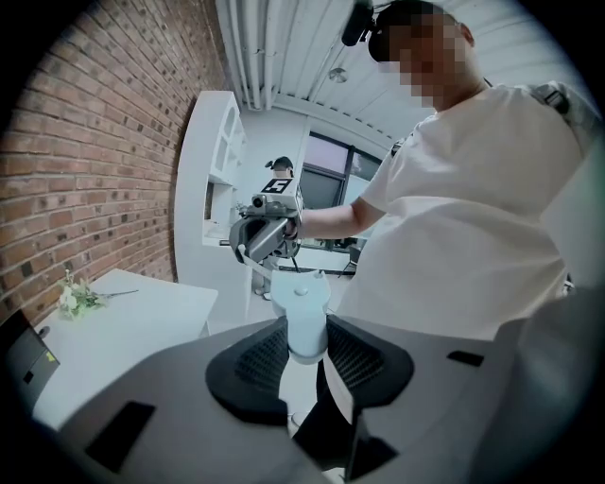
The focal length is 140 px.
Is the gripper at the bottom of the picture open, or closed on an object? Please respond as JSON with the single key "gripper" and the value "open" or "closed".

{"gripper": "closed"}

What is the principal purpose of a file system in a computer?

A file system organises how data is stored and retrieved on a storage device.

depth of the surface at column 315, row 129
Use m. Tell me briefly.

Estimated at 2.05 m.

From the camera's point of view, which is nearer: the surface at column 306, row 146 or the tape measure at column 302, row 317? Tell me briefly.

That would be the tape measure at column 302, row 317.

Under 4.2 m from the camera, the surface at column 257, row 168? Return a boolean.

true

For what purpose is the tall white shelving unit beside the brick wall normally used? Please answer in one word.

Storage

Taking depth into account, what's the distance between the surface at column 310, row 204 and the tape measure at column 302, row 317? Use m. Tell me briefly.

Somewhere around 2.50 m.

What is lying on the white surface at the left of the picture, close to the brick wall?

White flowers with green leaves

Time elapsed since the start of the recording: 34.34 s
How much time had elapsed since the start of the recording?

34.34 seconds

